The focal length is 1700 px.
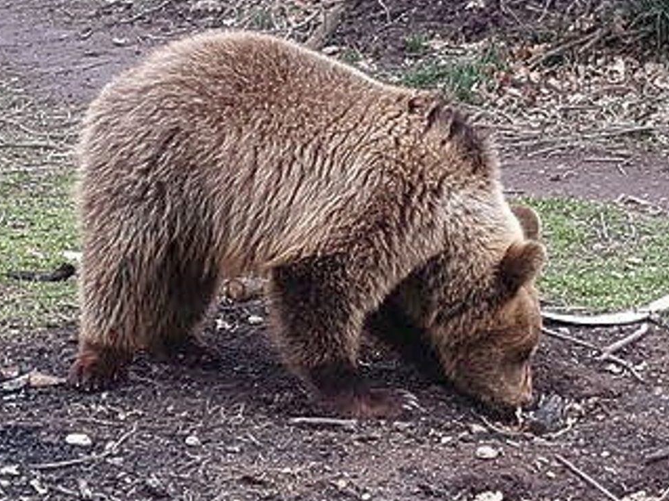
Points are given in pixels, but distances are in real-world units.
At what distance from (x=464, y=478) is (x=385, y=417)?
0.61m

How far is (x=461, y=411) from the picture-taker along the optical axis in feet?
19.2

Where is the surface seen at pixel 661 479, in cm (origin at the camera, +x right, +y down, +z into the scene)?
(100, 71, 518)

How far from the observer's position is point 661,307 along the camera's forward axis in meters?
6.80

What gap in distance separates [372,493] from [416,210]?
1.05m

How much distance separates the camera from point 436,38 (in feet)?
38.0

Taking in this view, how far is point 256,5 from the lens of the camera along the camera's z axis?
12.8 m

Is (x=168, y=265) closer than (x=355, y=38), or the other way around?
(x=168, y=265)

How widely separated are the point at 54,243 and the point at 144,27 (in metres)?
5.45

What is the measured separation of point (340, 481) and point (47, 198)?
162 inches

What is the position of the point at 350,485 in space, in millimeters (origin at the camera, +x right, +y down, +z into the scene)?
(48, 694, 5041)

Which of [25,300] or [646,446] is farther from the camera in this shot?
[25,300]

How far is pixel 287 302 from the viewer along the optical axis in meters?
5.57

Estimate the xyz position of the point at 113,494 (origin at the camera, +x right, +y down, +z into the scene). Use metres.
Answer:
(-0.64, 0.71, 4.99)

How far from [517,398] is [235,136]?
130cm

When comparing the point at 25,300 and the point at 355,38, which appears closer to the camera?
the point at 25,300

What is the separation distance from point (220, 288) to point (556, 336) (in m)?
1.28

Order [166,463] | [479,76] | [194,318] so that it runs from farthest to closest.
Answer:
[479,76] → [194,318] → [166,463]

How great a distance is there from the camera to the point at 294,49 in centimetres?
600

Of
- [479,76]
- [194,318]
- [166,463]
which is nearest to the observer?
[166,463]

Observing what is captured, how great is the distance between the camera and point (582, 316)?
6.68 m

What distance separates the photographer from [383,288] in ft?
18.3

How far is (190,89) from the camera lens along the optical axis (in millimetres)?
5743
